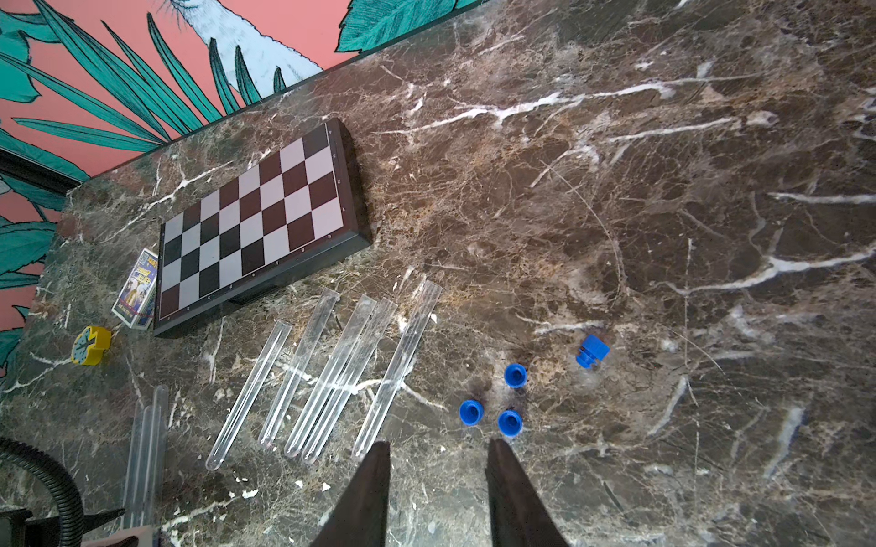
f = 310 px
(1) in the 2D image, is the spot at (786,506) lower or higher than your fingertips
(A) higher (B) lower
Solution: (B)
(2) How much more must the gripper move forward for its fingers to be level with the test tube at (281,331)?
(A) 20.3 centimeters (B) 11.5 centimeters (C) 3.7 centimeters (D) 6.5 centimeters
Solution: (A)
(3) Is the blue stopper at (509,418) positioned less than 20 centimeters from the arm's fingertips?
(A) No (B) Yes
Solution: (B)
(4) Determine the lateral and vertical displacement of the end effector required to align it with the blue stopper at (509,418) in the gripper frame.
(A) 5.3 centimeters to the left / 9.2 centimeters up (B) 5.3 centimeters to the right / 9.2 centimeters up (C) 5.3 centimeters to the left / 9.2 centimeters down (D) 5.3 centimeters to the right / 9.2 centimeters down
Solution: (D)
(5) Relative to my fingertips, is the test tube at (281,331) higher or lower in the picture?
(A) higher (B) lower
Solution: (A)
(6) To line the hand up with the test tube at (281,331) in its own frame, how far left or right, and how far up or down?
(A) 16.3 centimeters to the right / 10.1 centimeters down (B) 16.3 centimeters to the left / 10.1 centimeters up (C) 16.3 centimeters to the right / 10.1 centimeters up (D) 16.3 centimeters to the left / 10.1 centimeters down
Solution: (D)
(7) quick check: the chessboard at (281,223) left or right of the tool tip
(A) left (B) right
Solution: (A)
